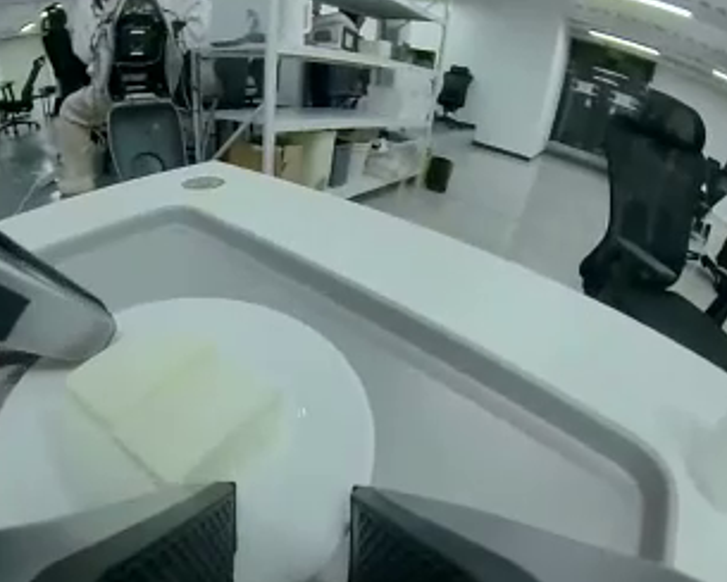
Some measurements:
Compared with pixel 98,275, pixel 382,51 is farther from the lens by 188.6 cm.
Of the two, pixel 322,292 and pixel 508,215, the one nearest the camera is pixel 322,292.
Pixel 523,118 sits 503.9 cm from the camera.
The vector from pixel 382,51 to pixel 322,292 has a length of 240.1 cm.
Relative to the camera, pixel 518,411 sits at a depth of 15.5 cm.
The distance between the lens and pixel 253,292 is 19.4 cm.
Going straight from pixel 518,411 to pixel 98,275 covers 24.2 cm.
